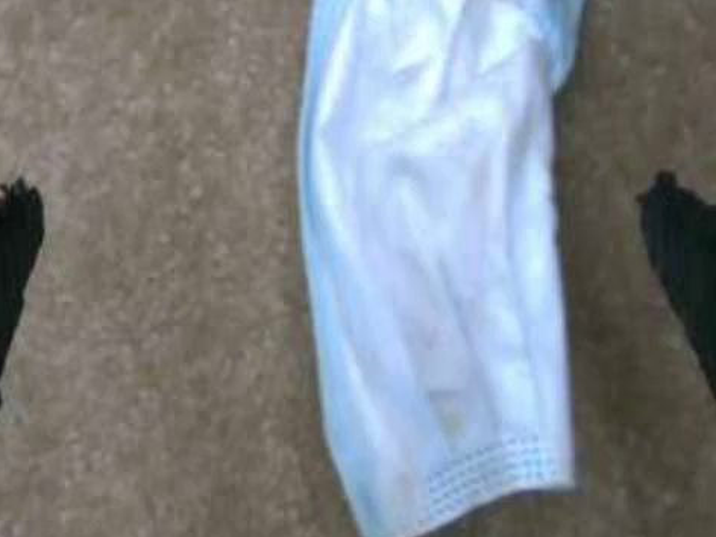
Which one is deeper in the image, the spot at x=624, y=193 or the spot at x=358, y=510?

The spot at x=624, y=193.

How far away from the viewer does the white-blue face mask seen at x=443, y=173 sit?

Roughly 17.9 centimeters.

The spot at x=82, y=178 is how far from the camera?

Roughly 20.3 centimeters.

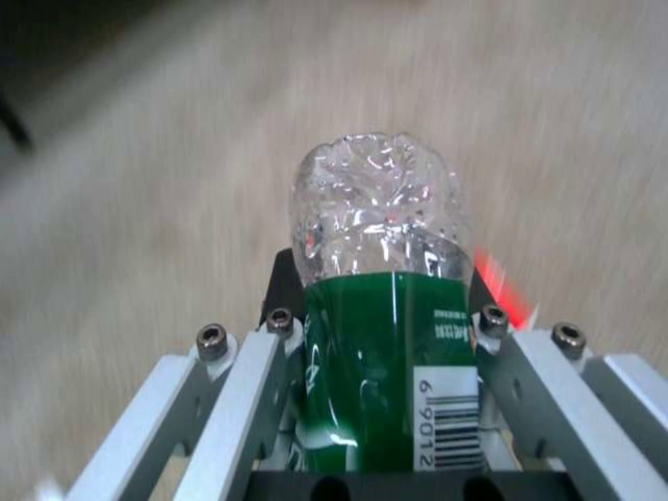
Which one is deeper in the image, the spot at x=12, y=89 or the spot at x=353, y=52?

The spot at x=12, y=89.

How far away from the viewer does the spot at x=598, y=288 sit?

Roughly 32.1 centimeters.

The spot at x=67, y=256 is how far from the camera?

Roughly 43.1 centimeters.

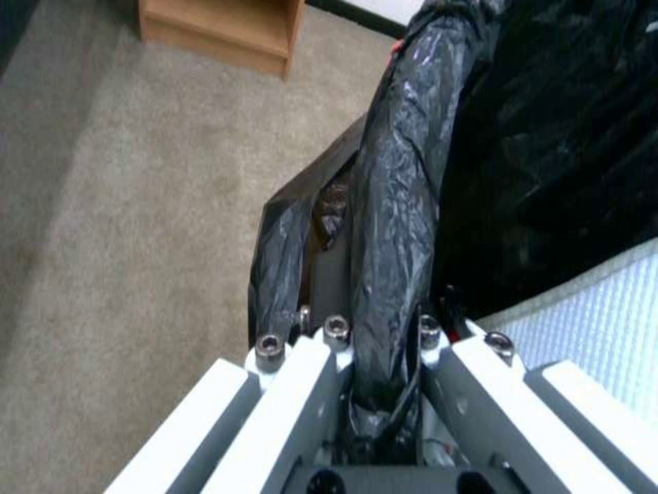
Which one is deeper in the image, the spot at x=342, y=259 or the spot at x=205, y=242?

The spot at x=205, y=242.

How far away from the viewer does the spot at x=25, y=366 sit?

Roughly 49.0 centimeters.

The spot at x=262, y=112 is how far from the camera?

Roughly 90.0 centimeters.

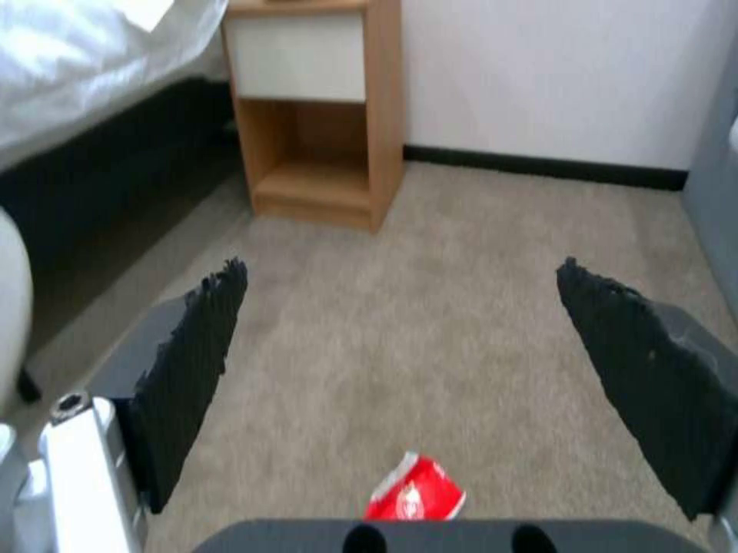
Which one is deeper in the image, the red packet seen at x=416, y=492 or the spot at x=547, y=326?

The spot at x=547, y=326.

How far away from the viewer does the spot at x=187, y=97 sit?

Roughly 95.1 centimeters.

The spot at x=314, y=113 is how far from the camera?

Roughly 124.5 centimeters.

